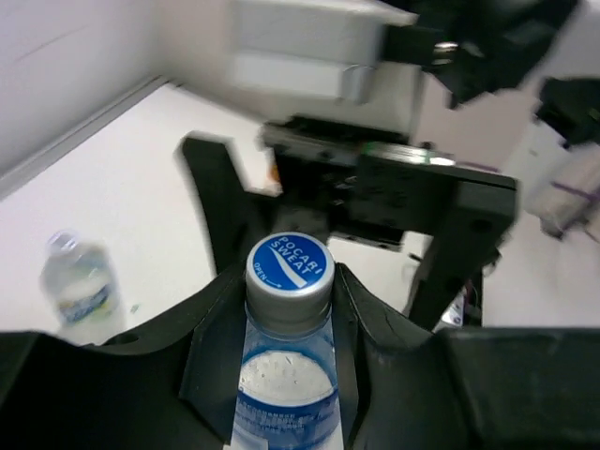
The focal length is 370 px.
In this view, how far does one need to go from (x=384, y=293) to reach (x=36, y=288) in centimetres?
53.9

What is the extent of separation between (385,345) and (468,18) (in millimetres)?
190

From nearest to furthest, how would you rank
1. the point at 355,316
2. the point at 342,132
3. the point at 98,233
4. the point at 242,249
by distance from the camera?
1. the point at 355,316
2. the point at 342,132
3. the point at 242,249
4. the point at 98,233

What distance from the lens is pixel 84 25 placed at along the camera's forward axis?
69.7 cm

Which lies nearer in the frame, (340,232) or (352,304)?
(352,304)

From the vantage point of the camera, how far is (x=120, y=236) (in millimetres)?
601

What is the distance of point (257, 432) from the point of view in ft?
0.462

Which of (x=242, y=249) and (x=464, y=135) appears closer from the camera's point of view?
(x=242, y=249)

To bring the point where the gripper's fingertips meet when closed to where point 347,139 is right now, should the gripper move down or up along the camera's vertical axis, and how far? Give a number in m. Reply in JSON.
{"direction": "up", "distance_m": 0.054}

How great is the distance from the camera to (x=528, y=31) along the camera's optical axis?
0.193 meters

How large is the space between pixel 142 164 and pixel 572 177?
89.1cm

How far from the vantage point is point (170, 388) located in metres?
0.064

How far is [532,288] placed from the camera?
0.730 m

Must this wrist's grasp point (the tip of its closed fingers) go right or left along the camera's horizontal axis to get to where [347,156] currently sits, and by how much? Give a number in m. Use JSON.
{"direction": "right", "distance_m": 0.025}

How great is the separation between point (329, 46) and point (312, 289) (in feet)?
0.230

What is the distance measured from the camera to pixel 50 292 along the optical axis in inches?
15.19

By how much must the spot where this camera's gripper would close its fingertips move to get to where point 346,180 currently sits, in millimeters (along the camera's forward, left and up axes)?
(28, -27, 40)

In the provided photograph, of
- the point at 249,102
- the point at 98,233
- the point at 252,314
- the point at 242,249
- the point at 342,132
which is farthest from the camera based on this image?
the point at 249,102

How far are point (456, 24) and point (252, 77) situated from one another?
0.142m

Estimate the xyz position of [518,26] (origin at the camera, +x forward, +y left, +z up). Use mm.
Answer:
(192, -114, 105)

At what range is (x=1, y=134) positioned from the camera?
24.76 inches

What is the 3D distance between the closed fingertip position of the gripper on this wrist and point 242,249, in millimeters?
44

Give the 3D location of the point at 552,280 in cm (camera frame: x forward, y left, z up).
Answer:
(75.7, -51.9, -11.6)

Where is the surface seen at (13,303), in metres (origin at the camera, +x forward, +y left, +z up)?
(0.498, 0.397, -0.107)

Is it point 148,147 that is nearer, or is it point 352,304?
point 352,304

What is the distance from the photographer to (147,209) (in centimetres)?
64.7

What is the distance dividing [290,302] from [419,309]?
0.077 metres
